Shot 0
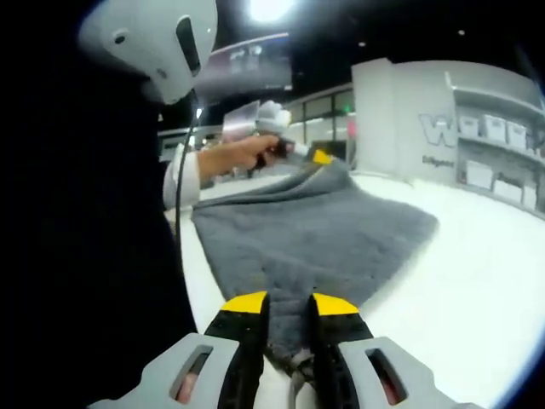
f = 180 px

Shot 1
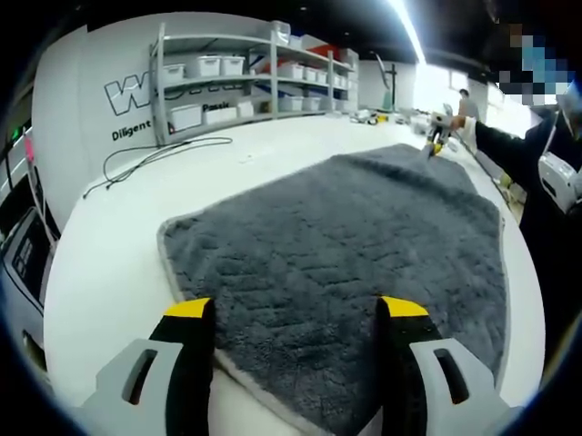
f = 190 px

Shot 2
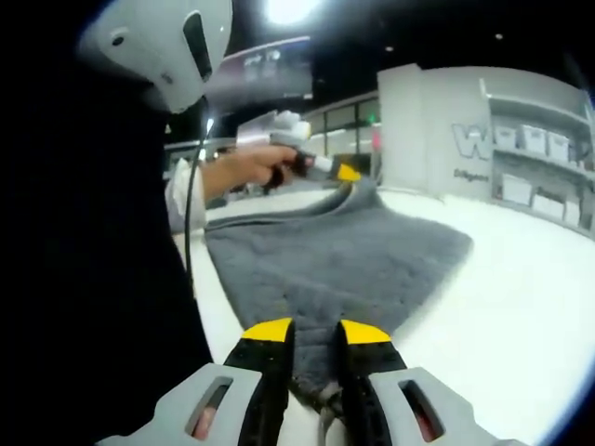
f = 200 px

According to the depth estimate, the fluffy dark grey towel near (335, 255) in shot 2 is 22.6 centimetres from the camera.
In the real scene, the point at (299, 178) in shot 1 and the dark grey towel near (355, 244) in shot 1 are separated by 15.5 centimetres, point to point.
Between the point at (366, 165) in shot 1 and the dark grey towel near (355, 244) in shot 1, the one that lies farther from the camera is the point at (366, 165) in shot 1.
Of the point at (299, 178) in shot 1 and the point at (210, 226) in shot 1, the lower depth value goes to the point at (210, 226) in shot 1.
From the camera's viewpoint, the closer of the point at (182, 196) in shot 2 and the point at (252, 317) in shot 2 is the point at (252, 317) in shot 2.
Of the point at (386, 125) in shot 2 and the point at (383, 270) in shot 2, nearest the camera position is the point at (383, 270) in shot 2.
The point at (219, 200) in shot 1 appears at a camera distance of 24.6 centimetres.
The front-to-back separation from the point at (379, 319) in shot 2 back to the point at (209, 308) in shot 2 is 2.2 centimetres.
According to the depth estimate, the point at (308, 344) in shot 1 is 9.5 centimetres from the camera.
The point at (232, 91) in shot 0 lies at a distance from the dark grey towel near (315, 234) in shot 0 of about 88.6 centimetres.
